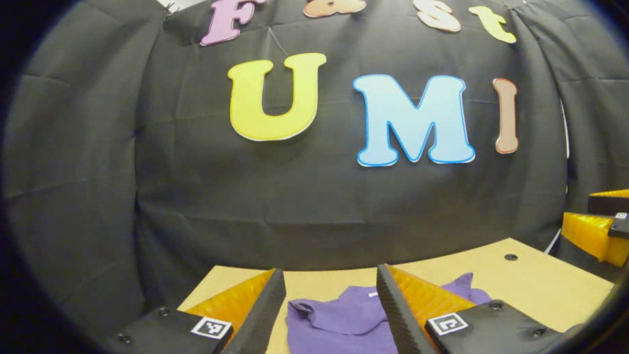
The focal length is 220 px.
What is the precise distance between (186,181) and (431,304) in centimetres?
89.2

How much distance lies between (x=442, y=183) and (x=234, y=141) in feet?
2.399

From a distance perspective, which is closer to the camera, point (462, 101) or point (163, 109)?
point (462, 101)

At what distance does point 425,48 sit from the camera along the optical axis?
598mm

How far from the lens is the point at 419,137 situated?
2.037 feet

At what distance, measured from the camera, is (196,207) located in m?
0.770

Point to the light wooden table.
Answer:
(542, 285)

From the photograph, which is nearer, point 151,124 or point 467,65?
point 467,65

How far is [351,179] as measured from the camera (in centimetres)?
68.6

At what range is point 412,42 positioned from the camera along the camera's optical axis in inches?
23.74

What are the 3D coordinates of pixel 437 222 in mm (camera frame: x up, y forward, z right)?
(-181, 656, 419)

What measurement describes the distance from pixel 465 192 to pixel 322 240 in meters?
0.529

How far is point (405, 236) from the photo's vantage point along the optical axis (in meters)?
0.676

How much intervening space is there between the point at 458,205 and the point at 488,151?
24.8 cm

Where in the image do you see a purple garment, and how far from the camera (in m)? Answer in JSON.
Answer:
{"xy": [346, 331], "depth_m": 0.400}

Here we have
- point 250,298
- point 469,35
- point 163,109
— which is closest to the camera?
point 250,298

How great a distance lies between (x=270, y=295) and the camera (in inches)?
4.26

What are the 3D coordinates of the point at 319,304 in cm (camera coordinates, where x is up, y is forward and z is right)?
(-39.2, 50.0, 0.9)

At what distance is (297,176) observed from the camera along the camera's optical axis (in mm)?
712
